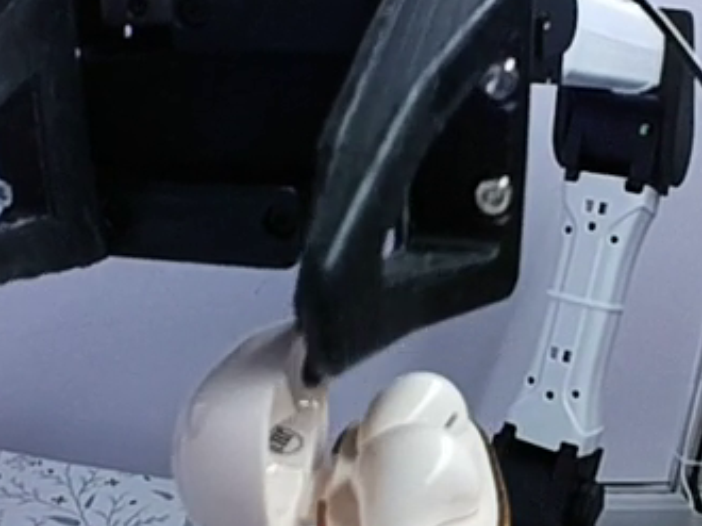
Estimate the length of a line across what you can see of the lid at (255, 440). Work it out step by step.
Real size: about 1.7 cm
Endpoints: (178, 426), (320, 452)
Apparent size = sqrt((320 - 178)^2 + (452 - 426)^2) = 144 px
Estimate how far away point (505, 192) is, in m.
0.129
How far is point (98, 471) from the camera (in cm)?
64.3
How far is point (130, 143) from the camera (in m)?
0.151
